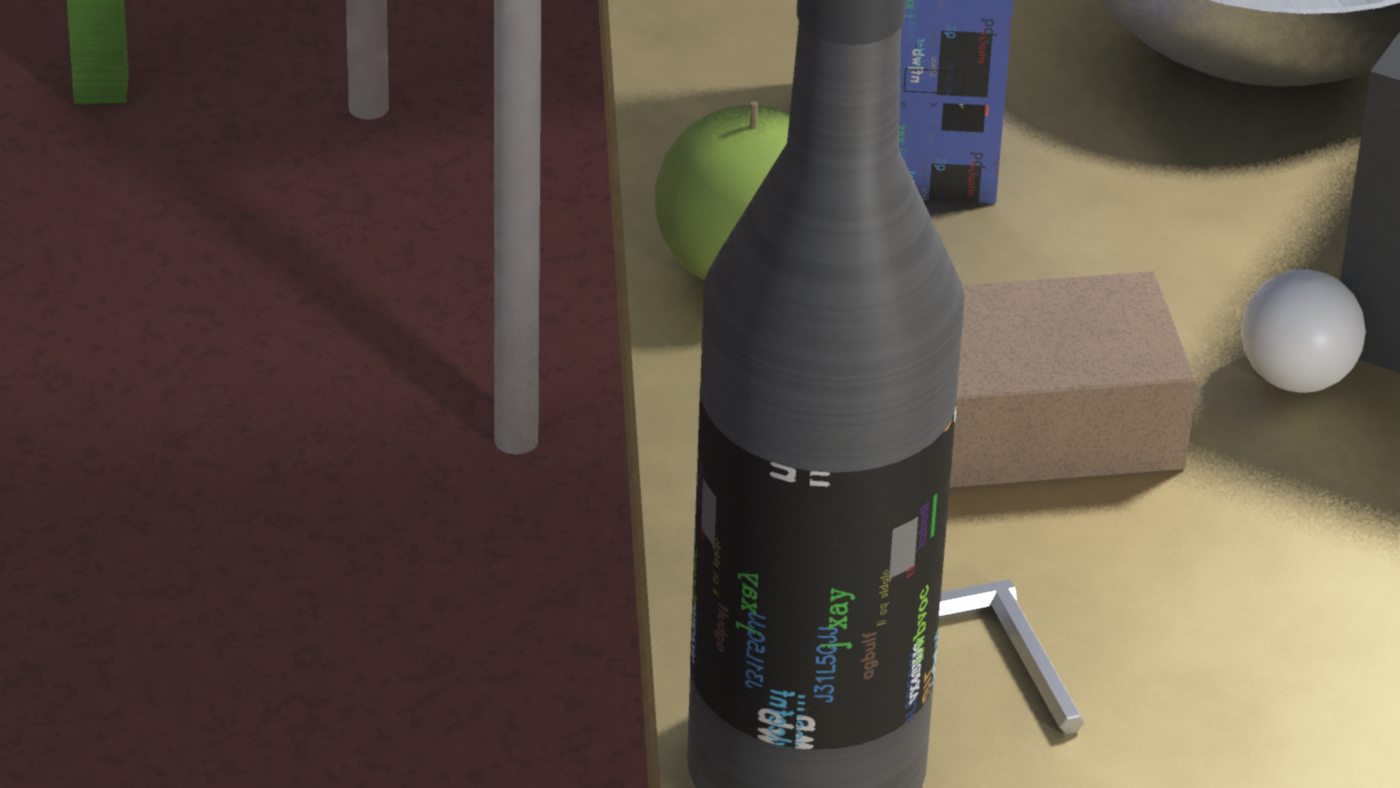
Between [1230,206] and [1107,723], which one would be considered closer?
[1107,723]

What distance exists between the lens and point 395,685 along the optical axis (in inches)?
107.52

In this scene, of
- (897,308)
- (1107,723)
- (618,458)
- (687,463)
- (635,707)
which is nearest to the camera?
(897,308)

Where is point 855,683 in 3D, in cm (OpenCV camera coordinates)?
(4.7, 8.7, 137.2)

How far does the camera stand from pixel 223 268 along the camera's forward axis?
3045mm

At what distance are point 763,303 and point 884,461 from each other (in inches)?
2.43

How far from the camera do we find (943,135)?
1.655 metres

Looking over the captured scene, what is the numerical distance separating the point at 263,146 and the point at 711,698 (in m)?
1.803

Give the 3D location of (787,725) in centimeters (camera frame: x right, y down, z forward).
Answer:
(2.7, 10.1, 138.2)

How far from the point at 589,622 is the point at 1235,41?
1.164 meters

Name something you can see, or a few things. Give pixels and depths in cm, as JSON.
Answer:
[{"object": "hex key", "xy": [1021, 641], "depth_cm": 147.7}, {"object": "ball", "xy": [1303, 330], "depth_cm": 156.4}]

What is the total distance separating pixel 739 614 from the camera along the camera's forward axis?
1364 mm

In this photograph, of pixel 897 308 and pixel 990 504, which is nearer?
pixel 897 308

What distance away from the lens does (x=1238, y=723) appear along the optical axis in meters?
1.460

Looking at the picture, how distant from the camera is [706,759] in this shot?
1414 millimetres

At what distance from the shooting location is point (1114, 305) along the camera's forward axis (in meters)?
1.563

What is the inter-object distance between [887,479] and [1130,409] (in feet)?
0.759

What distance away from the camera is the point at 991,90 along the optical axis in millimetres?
1641
